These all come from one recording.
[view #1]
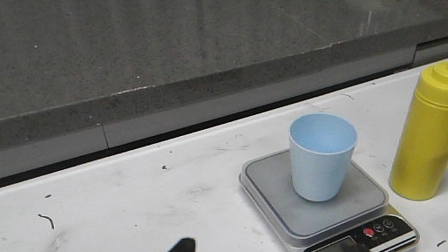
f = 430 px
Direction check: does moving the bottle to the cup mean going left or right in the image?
left
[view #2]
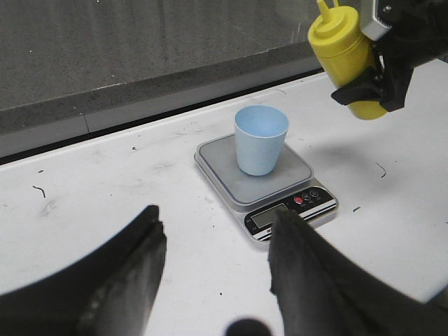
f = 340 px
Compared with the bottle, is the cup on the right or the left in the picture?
left
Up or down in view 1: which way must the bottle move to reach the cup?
down
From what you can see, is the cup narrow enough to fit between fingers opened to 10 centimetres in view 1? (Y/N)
Y
